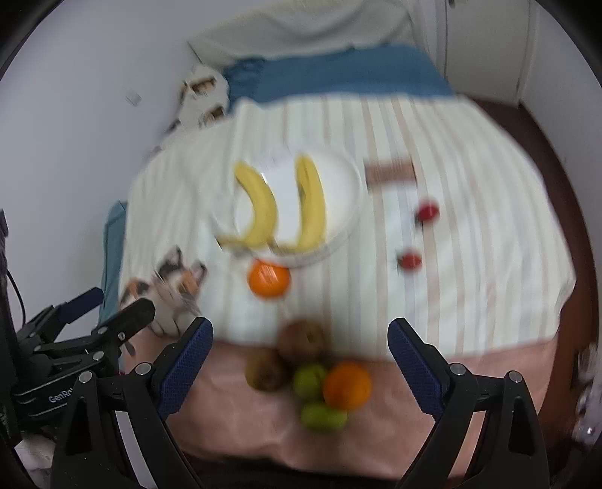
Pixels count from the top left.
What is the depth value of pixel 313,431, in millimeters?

about 239mm

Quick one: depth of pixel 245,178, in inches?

about 14.4in

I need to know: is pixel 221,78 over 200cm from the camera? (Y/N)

N

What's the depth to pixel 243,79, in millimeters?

about 1107mm

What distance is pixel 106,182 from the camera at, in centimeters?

about 73.2cm

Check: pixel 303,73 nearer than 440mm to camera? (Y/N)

N

